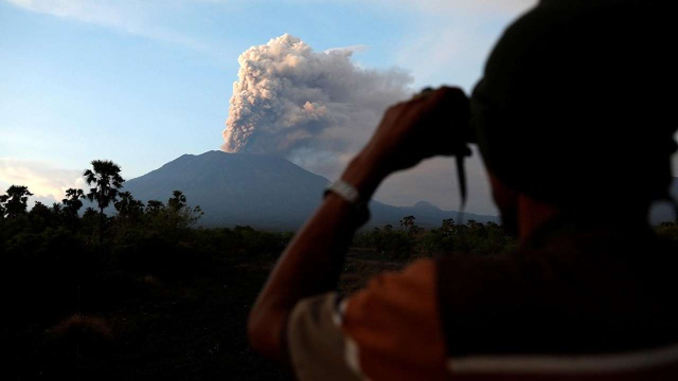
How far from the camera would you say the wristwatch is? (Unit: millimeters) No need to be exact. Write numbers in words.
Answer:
seven hundred seventy-seven millimetres
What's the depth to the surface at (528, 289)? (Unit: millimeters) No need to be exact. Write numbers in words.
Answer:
seven hundred four millimetres
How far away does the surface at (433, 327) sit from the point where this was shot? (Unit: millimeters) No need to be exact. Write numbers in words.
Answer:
seven hundred five millimetres
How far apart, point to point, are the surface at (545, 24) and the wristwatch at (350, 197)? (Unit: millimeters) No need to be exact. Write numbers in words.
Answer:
three hundred thirty-eight millimetres
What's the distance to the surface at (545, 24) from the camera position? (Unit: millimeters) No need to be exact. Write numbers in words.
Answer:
seven hundred thirty-three millimetres
